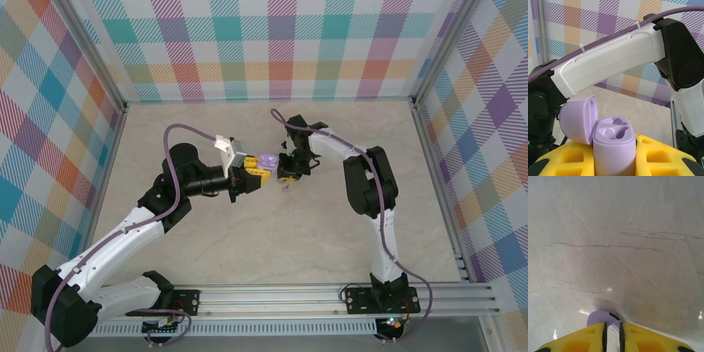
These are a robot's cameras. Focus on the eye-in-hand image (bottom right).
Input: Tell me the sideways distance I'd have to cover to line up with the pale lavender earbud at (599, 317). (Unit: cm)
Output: 1 left
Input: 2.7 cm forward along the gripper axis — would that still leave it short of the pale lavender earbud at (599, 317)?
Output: no
